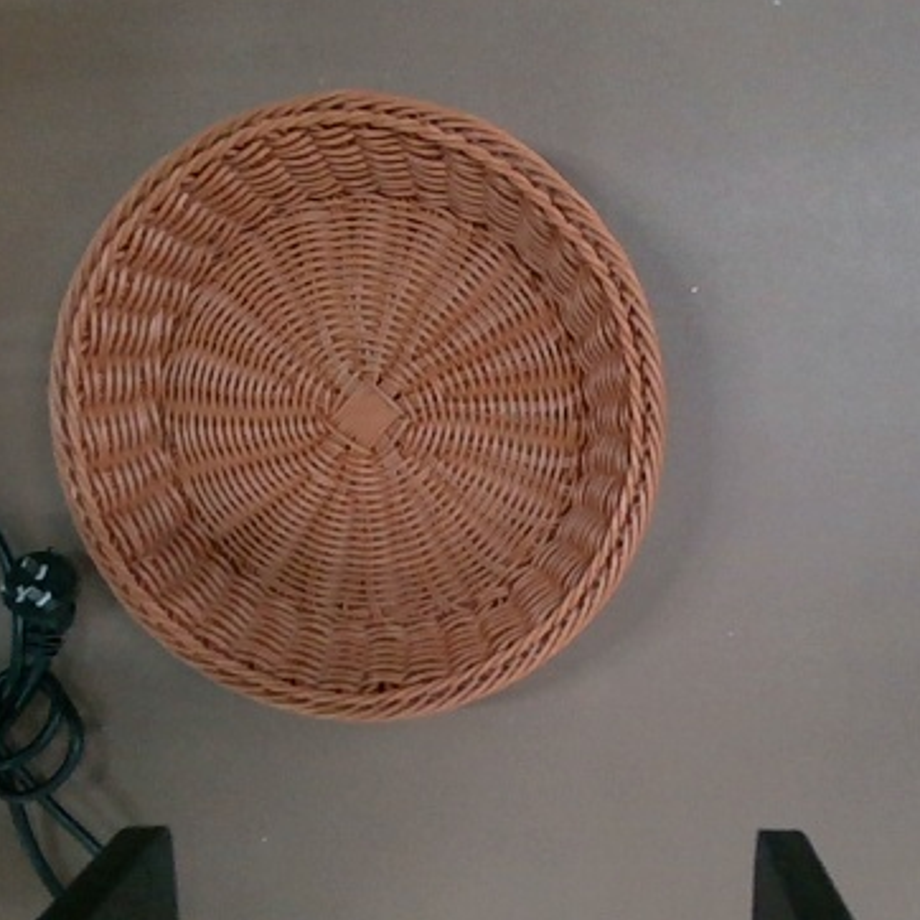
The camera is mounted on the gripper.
Tell me how far into the scene the basket @ (x=362, y=369) sits, measured from the camera.
49.5 centimetres.

How wide should I open the fingers to get around the basket @ (x=362, y=369)?
28.9 centimetres.

